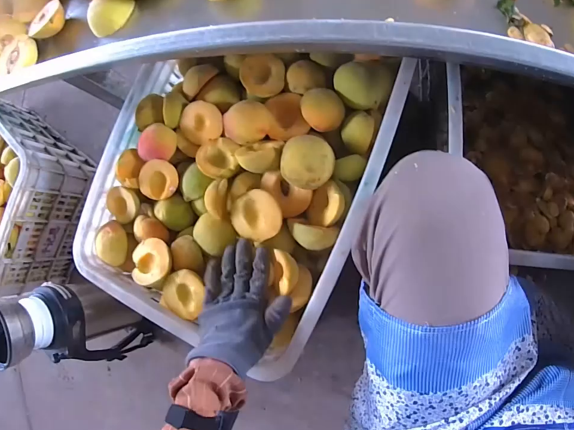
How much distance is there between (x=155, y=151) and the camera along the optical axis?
18.82 inches

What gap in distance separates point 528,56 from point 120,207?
1.700ft

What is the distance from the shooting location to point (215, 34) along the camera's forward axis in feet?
0.867

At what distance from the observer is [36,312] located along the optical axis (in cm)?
43.9

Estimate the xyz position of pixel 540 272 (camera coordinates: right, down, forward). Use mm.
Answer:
(501, 105, 592)

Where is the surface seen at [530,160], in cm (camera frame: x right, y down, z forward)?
(41.1, -9.7, 51.5)

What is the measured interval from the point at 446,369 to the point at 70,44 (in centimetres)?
54.2

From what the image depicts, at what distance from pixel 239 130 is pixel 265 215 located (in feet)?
0.375

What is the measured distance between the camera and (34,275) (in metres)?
0.675

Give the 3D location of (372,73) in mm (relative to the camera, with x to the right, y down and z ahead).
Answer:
(107, -175, 422)

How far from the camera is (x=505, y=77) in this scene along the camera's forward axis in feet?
1.933

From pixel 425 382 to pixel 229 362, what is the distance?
19.5 cm

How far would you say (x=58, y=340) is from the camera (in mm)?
468

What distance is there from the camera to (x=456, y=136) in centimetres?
38.9

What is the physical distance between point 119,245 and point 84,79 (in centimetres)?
24.1

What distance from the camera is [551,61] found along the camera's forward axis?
0.208m

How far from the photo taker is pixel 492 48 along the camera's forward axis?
0.219 meters

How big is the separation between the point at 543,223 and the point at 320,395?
0.532 m
